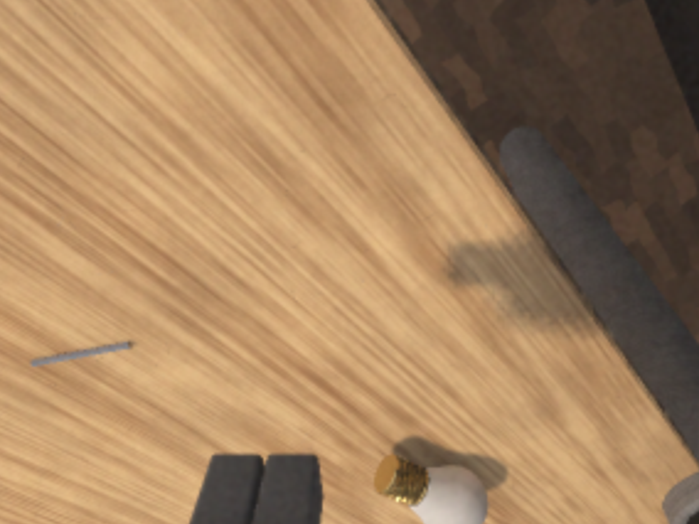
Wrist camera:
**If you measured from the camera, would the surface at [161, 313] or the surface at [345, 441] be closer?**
The surface at [161, 313]

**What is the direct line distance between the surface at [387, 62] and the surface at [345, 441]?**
Approx. 22.4 centimeters

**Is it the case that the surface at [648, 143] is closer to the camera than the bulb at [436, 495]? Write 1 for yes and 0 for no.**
0

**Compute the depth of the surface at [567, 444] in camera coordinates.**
Approx. 28.5 centimeters

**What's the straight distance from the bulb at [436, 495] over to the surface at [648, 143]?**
Approx. 91.2 centimeters

